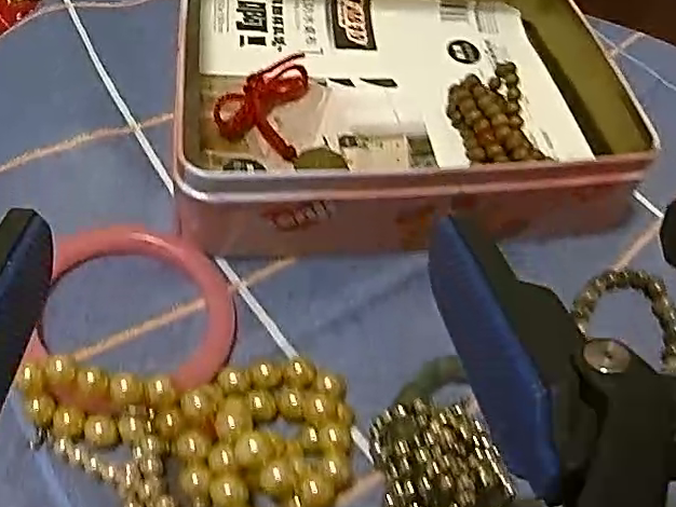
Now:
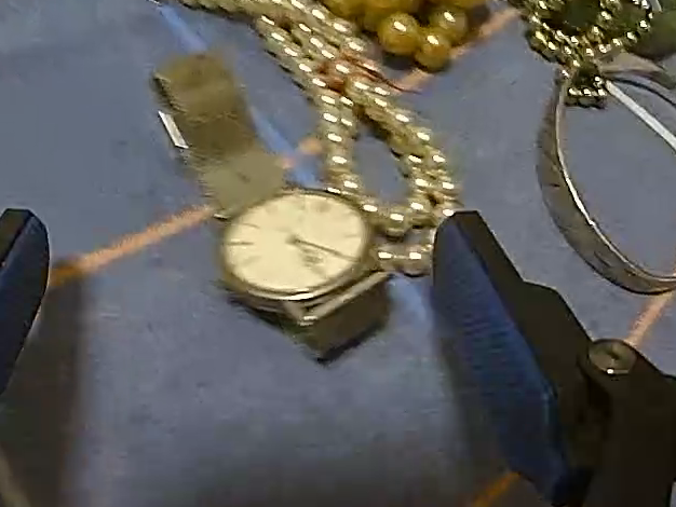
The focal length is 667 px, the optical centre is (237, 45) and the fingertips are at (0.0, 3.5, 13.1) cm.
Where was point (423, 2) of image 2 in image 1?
[270, 497]
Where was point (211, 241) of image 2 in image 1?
out of view
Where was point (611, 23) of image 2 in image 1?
out of view
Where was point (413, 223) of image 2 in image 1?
out of view
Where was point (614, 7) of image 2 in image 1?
[468, 502]
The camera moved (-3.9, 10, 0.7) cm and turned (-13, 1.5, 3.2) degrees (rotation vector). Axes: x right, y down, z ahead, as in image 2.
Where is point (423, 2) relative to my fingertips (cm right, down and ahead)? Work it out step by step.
Match in image 1: (270, 497)
Lens distortion: too large to triangulate
Depth: about 18.1 cm
Right of the camera: about 5.2 cm
Down from the camera: about -1.2 cm
Offset = (right, down, depth) - fingertips = (5.2, -1.2, 18.1) - (0.0, 3.5, 13.1) = (5.2, -4.7, 5.0) cm
Between the fingers? no
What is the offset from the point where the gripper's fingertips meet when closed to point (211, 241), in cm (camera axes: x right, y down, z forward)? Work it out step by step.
Match in image 1: out of view, so can't triangulate
Depth: about 13.8 cm
Right of the camera: about -0.6 cm
Down from the camera: about 4.2 cm
Offset = (right, down, depth) - fingertips = (-0.6, 4.2, 13.8) - (0.0, 3.5, 13.1) = (-0.6, 0.7, 0.7) cm
Between the fingers? maybe
